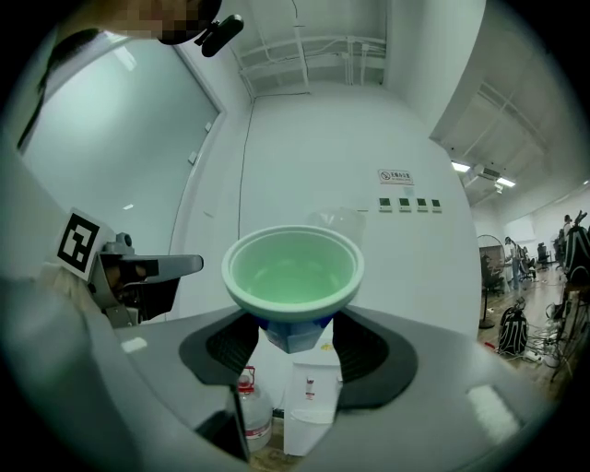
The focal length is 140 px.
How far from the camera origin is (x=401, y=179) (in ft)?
2.595

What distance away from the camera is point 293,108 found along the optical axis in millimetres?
1166

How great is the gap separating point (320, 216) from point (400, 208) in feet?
1.964

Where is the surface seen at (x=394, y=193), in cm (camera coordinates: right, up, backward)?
(64.4, 27.2, -77.9)

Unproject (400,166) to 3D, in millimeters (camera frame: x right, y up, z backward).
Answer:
(768, 500, -815)

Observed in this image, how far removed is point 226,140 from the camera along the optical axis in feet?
3.406

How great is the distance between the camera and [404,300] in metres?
0.627

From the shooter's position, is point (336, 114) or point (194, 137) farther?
point (336, 114)

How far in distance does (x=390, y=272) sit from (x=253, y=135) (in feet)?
5.056

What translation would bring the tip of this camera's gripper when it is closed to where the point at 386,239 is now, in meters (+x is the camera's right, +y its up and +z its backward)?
(0.539, 0.026, -0.620)

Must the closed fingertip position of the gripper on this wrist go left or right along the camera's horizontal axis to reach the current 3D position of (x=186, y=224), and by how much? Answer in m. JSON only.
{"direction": "left", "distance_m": 0.667}

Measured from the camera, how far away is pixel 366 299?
671mm

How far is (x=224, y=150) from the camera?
3.371 ft

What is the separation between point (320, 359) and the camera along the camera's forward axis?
388 mm

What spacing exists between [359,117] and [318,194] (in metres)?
0.952

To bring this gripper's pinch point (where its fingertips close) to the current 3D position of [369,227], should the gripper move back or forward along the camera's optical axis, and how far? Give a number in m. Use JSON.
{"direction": "forward", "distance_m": 0.655}

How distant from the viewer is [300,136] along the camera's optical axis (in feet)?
3.364

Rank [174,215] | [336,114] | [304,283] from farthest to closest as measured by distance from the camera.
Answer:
1. [336,114]
2. [174,215]
3. [304,283]

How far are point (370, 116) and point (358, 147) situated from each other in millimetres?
513

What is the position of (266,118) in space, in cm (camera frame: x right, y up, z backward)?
(-29.6, 120.6, -118.1)

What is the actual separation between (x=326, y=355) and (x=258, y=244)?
20.48 inches

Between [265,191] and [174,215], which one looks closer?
[174,215]

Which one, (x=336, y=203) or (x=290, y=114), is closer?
(x=336, y=203)

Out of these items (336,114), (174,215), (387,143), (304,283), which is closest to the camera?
(304,283)

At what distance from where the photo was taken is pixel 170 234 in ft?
2.144

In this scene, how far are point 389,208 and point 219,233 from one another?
1141mm

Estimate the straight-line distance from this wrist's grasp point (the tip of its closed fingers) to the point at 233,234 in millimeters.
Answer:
891
